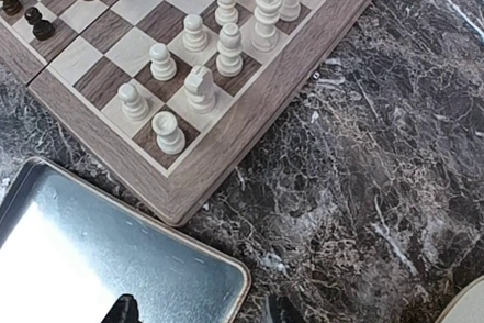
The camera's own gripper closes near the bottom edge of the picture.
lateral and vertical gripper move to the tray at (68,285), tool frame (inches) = left by 3.4, down by 4.0
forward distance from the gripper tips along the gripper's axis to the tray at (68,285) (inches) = 3.5
